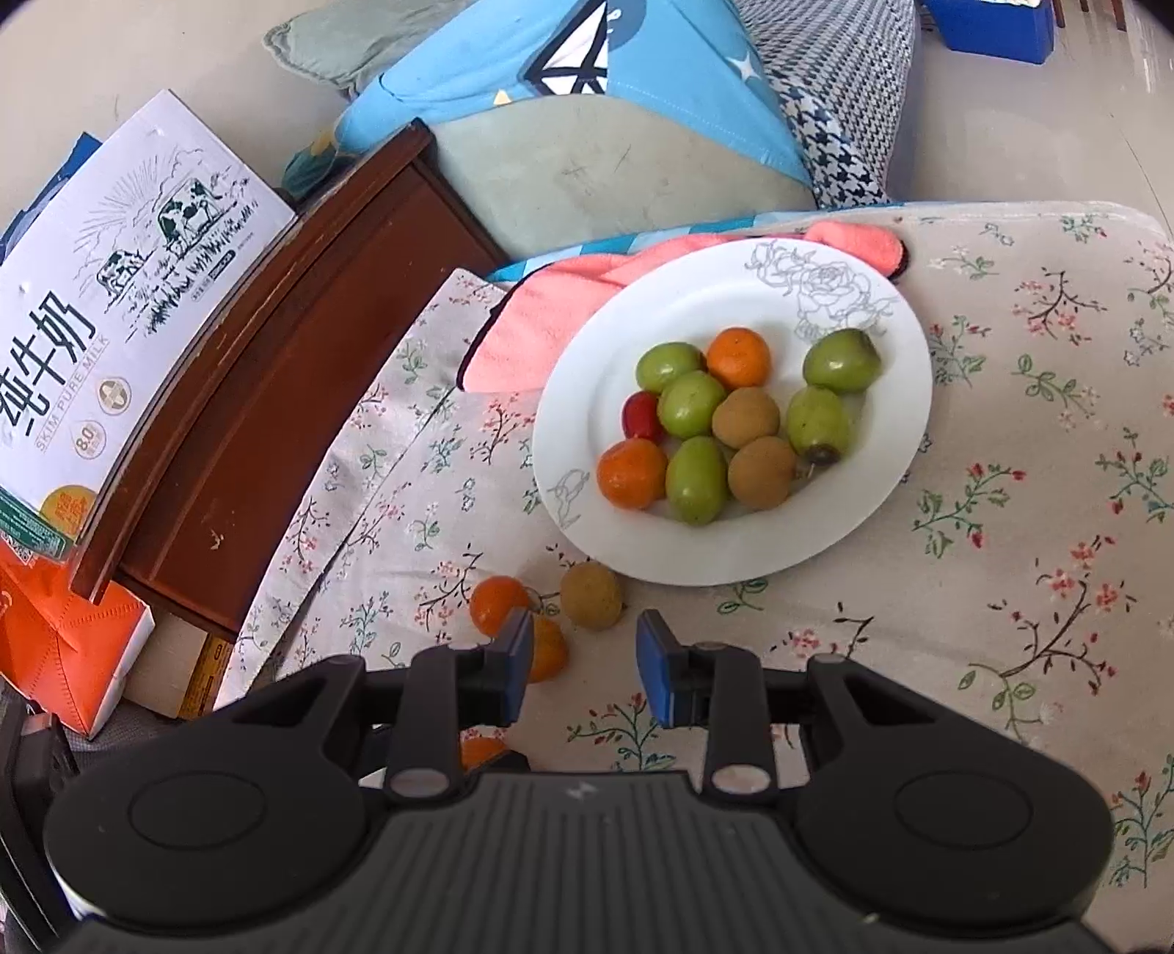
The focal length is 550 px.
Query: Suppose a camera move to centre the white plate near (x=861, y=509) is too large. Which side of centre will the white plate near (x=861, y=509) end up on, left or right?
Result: left
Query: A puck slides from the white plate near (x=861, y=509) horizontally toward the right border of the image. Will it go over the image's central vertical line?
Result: no
